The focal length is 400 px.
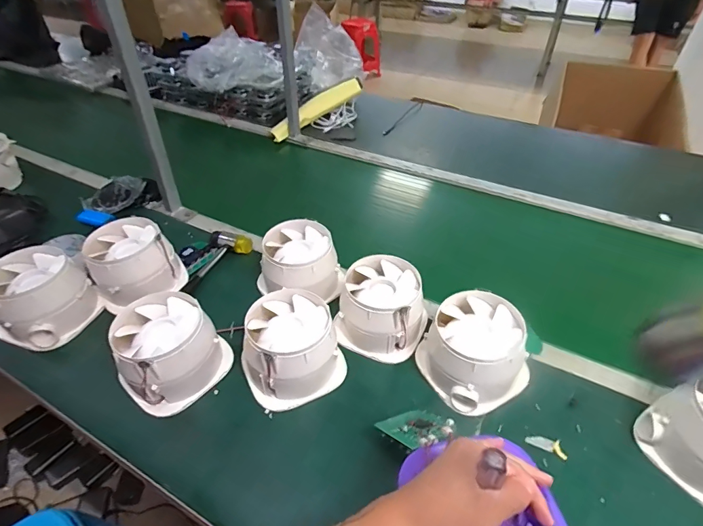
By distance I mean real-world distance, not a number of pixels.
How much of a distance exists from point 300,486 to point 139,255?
1.324 feet

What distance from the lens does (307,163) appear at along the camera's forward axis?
46.46 inches

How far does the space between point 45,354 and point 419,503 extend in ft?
1.97

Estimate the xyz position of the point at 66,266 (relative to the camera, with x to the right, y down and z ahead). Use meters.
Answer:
(-0.422, 0.006, 0.596)

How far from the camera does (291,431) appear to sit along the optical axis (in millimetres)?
515

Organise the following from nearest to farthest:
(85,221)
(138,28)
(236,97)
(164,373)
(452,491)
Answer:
1. (452,491)
2. (164,373)
3. (85,221)
4. (236,97)
5. (138,28)

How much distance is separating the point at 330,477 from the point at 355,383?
0.418ft

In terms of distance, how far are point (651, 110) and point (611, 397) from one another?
4.680ft

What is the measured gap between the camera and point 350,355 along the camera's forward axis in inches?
24.12

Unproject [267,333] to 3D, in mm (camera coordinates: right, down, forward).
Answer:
(-113, 96, 544)

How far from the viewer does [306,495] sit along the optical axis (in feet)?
1.54

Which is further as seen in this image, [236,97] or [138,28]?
[138,28]

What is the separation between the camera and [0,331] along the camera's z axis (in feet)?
1.99

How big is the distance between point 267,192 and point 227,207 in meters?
0.13

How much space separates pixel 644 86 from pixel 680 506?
5.081 ft

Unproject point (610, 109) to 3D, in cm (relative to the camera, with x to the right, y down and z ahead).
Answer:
(99.5, -59.1, 154.8)

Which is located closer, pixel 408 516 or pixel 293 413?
pixel 408 516

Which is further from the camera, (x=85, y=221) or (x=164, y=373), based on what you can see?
(x=85, y=221)

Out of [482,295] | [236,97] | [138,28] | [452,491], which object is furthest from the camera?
[138,28]

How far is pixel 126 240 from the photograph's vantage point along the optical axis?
65.0 cm

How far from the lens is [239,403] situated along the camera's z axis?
1.763ft

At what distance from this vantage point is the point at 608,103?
154.6 centimetres

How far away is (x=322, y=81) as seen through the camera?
47.52 inches
